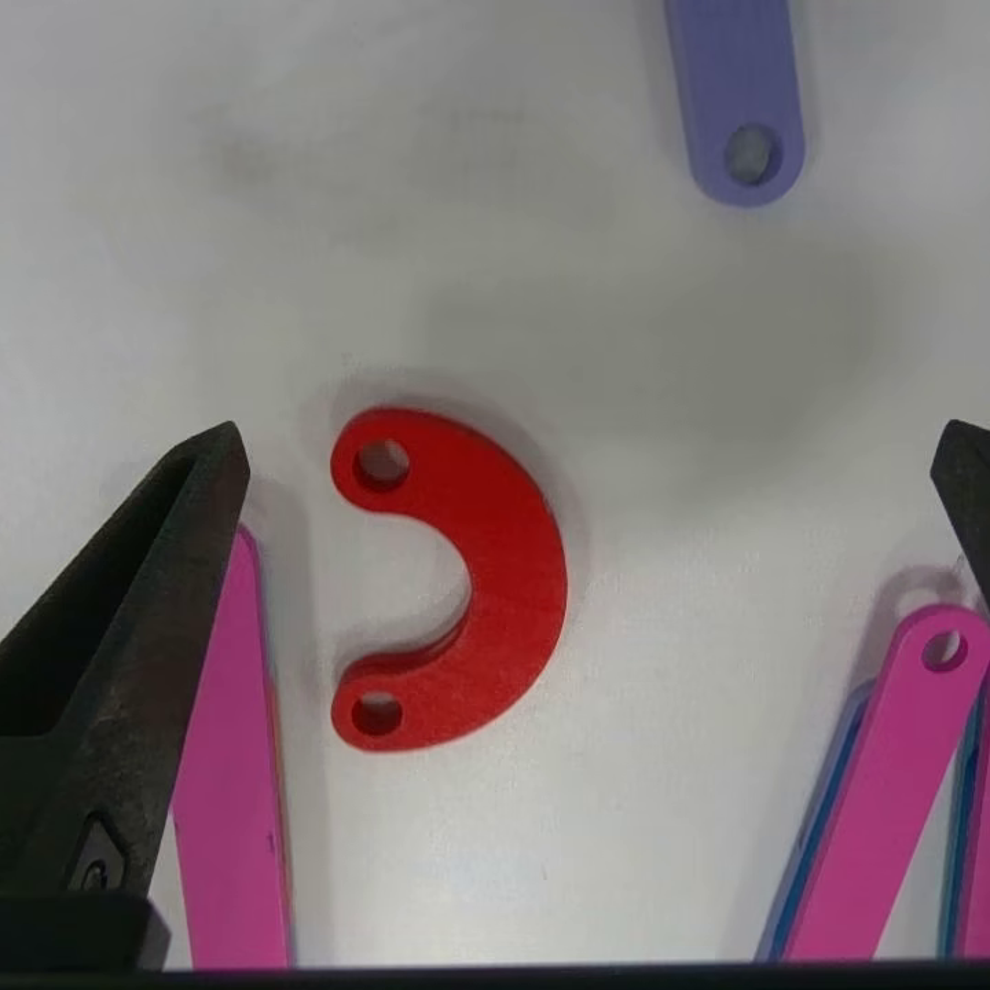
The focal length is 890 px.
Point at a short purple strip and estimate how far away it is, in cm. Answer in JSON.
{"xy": [734, 96], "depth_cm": 14.3}
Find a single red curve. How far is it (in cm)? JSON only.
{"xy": [520, 576], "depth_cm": 16.8}
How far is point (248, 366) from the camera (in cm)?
15.7
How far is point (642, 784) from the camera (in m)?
0.191
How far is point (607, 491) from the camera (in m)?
0.170
